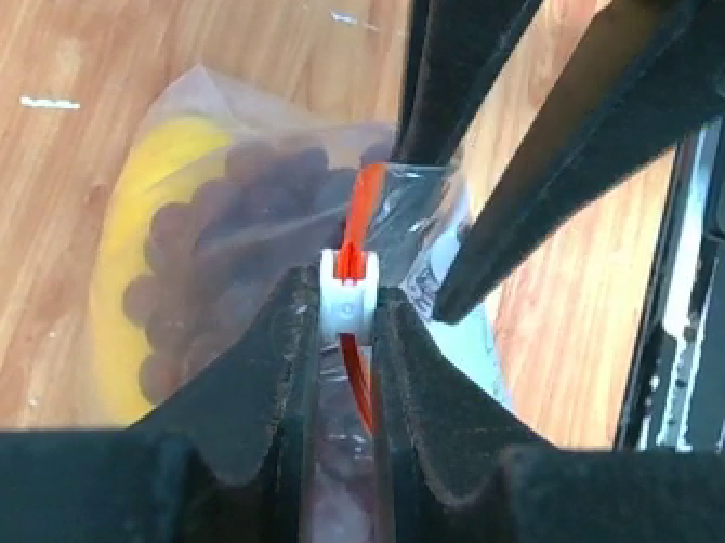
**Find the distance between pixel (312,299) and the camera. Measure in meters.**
0.131 m

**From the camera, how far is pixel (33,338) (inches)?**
14.5 in

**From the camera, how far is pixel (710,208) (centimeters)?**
41.8 cm

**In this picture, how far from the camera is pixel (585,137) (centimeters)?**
13.3 cm

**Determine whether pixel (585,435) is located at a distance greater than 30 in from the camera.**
Nope

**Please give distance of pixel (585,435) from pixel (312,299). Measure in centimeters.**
30.0 cm

